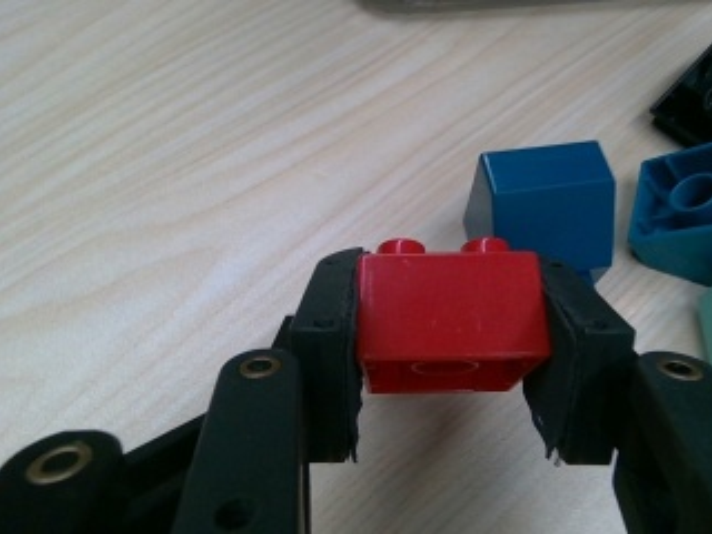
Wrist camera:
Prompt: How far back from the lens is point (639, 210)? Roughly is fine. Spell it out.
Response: one hundred thirty-five millimetres

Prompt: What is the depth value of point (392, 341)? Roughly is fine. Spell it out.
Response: eighty millimetres

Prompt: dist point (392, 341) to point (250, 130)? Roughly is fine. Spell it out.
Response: one hundred fifteen millimetres

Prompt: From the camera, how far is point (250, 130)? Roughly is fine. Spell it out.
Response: one hundred seventy millimetres

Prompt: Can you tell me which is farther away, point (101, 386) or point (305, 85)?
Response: point (305, 85)

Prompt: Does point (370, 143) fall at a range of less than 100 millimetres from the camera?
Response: no

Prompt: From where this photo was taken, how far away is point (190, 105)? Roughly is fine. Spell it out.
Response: one hundred seventy-six millimetres

